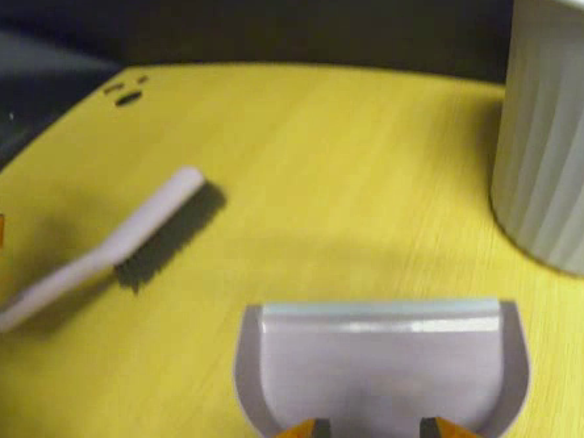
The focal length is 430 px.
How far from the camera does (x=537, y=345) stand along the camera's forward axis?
263mm

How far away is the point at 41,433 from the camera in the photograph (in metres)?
0.285

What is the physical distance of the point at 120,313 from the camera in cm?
36.0

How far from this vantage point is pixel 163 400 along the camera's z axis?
297mm

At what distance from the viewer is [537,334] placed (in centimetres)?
26.9

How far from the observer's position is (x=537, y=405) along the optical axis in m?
0.231

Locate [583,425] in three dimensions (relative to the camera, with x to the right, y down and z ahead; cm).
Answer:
(19.9, 16.6, 20.9)

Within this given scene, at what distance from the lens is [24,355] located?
343 millimetres

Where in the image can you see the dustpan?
(382, 376)

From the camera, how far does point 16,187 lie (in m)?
0.548
